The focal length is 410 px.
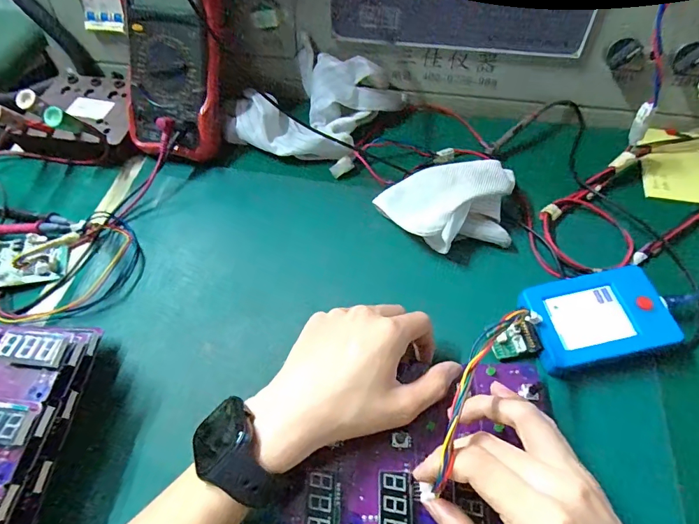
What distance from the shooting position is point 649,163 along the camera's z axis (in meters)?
0.432

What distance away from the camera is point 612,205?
0.406m

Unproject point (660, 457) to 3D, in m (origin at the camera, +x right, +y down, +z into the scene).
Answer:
(0.220, 0.139, 0.288)

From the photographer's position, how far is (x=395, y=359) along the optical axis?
0.893 ft

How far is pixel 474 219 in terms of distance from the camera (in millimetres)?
382

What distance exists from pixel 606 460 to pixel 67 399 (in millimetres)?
395

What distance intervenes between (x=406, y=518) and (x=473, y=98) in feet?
1.383

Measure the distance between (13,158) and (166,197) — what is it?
0.663ft

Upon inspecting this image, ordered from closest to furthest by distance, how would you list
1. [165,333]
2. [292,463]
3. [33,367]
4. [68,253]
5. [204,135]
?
1. [292,463]
2. [33,367]
3. [165,333]
4. [68,253]
5. [204,135]

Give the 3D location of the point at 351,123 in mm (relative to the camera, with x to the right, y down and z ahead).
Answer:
(3, -156, 466)

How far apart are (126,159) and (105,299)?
0.175m

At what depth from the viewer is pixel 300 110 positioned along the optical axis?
0.500m

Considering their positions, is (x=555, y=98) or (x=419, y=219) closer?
(x=419, y=219)

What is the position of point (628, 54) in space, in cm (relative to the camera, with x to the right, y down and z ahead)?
(26.9, -20.0, 39.8)

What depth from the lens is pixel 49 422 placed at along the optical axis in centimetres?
28.0

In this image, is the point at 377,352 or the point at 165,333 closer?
the point at 377,352

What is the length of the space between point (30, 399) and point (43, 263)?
172 mm

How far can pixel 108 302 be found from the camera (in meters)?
0.377

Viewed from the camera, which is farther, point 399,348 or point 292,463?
point 399,348

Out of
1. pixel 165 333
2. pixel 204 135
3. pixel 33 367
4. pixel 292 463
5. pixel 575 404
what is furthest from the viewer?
pixel 204 135

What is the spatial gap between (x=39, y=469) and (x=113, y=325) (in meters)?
0.122

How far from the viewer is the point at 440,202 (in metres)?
0.367

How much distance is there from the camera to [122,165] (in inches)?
18.40
